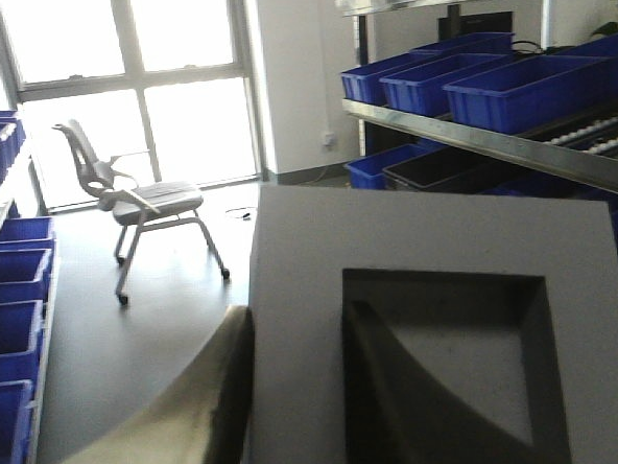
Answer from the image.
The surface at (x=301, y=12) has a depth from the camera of 3.64 meters.
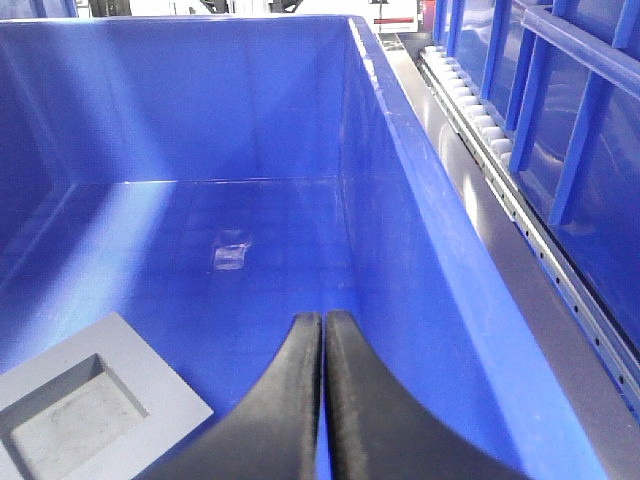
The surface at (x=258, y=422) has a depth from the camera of 0.07 meters.
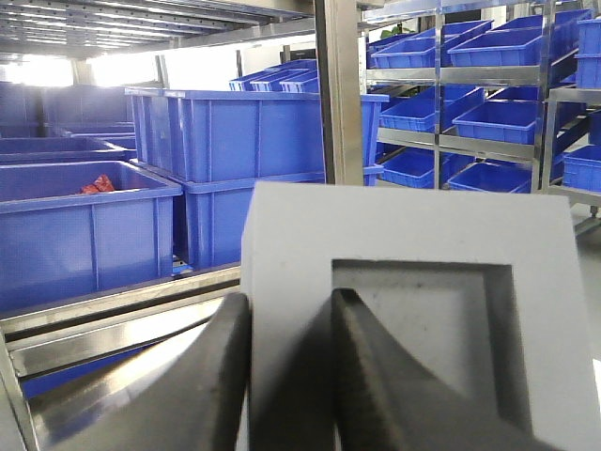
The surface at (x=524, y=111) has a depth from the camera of 2.78 meters.
